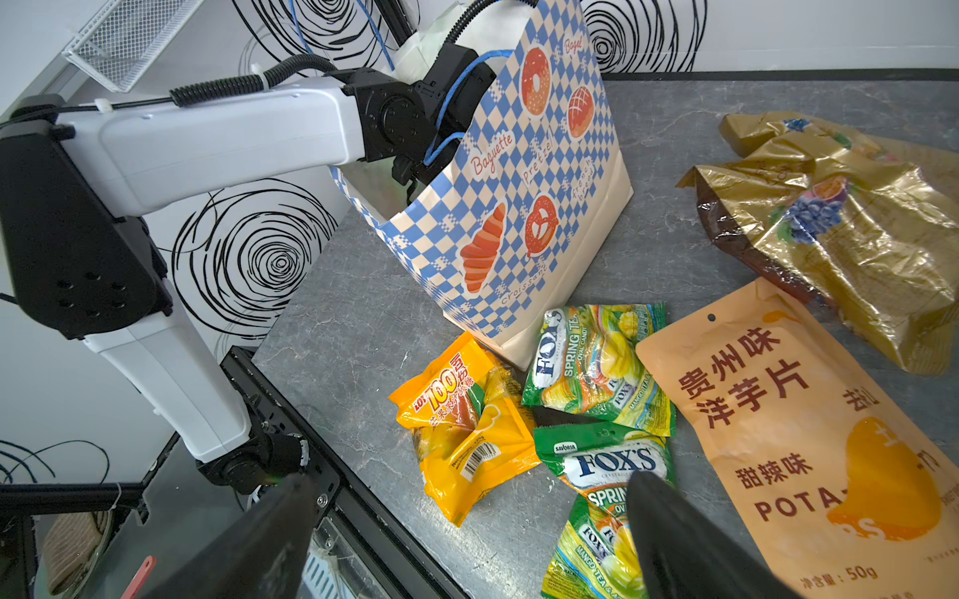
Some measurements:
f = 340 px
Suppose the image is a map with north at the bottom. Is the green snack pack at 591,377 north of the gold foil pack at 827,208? yes
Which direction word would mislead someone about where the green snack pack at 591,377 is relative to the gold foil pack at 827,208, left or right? right
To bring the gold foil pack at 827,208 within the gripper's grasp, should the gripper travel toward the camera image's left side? no
